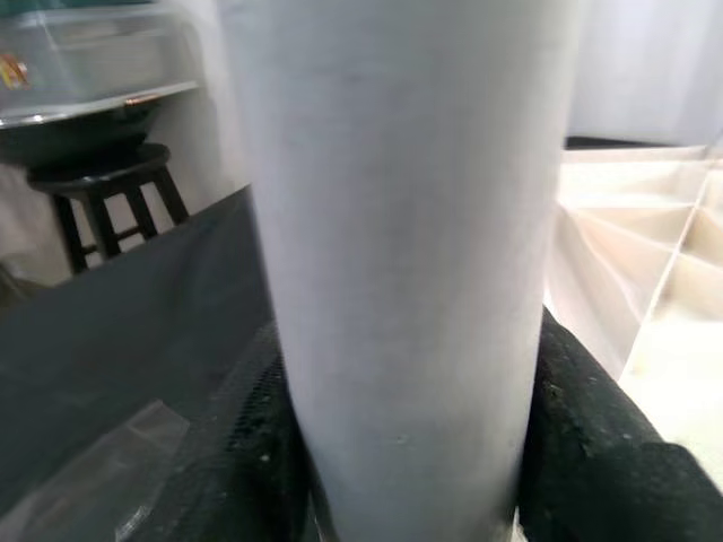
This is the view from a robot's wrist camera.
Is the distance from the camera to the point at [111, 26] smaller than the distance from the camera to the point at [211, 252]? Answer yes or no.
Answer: No
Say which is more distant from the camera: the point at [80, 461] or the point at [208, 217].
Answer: The point at [208, 217]
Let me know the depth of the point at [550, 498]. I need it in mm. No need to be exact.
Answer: Approximately 62 mm
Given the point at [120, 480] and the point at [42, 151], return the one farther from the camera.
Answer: The point at [42, 151]
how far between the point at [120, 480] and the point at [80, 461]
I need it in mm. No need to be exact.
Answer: Approximately 28 mm
